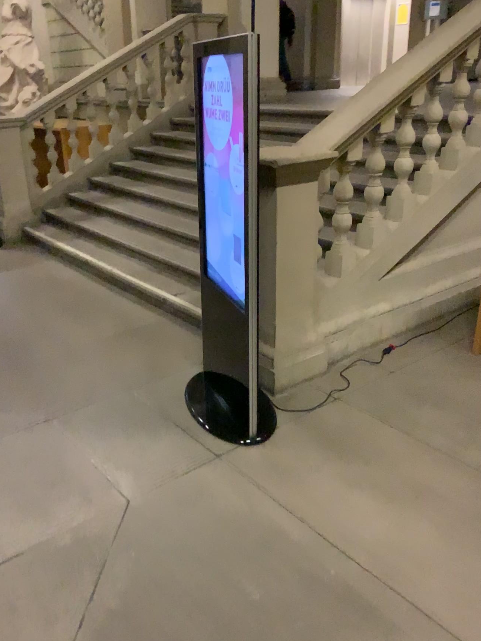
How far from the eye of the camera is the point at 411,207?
3.87 metres

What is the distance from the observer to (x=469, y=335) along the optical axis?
4004mm

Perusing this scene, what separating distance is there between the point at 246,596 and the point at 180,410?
128 centimetres

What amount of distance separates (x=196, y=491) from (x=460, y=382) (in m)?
1.73

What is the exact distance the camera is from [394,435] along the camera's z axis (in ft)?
9.68

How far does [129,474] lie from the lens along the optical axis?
8.81 ft

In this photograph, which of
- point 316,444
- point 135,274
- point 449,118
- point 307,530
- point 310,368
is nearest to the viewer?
point 307,530

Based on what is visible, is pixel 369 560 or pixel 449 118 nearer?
pixel 369 560

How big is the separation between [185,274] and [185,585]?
10.0ft

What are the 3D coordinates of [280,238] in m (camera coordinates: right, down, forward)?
(0.21, -0.43, 3.08)

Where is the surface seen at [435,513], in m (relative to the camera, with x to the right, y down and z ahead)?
(0.79, 0.78, 2.43)

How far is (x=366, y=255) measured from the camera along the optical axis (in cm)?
373

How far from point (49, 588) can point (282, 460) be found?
3.77 feet

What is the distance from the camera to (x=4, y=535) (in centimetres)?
231

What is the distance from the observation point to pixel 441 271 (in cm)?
425

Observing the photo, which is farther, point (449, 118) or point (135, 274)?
point (135, 274)

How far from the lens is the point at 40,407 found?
322 centimetres

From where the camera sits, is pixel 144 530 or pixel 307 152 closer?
pixel 144 530

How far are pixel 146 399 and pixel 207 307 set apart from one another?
630 millimetres

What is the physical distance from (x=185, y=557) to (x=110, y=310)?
2.61 meters

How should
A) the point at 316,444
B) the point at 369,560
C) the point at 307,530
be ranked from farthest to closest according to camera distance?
the point at 316,444, the point at 307,530, the point at 369,560

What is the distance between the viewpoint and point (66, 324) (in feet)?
14.0

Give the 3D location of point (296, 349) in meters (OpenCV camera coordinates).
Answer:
(0.32, 0.17, 3.40)
